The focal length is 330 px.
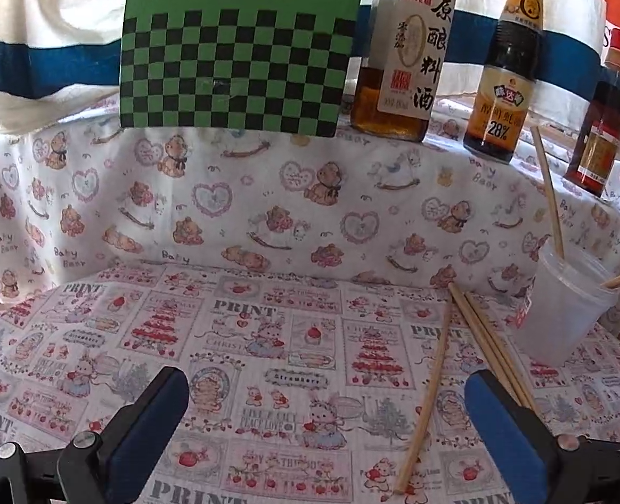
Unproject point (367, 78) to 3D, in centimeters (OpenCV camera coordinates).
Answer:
(4.8, -15.1, 25.2)

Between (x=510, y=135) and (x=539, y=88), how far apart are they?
0.074 meters

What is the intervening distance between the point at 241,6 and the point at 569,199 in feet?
1.215

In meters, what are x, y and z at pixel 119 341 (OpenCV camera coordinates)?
(-0.151, 0.067, 0.219)

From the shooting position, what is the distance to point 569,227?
295 millimetres

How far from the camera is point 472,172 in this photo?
271 mm

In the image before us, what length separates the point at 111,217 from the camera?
0.914ft

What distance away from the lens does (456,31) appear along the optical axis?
0.265m

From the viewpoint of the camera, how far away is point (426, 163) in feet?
0.876

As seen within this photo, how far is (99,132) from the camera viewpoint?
0.240m

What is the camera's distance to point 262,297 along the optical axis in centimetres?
29.3

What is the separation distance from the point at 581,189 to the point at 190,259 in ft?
1.568

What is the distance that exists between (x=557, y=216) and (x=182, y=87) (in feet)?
1.028

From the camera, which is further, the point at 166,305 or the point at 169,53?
the point at 166,305

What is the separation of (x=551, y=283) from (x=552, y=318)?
0.034 m

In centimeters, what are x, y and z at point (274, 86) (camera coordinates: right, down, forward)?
(-2.6, -11.9, 21.3)

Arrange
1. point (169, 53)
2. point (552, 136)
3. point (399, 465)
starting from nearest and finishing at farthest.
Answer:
point (399, 465)
point (169, 53)
point (552, 136)

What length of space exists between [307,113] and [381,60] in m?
0.085

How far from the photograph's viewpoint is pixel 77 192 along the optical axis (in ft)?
0.840

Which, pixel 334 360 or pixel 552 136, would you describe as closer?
pixel 334 360

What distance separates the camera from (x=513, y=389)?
0.717ft

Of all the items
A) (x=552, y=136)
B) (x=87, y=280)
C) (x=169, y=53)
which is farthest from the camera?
(x=552, y=136)
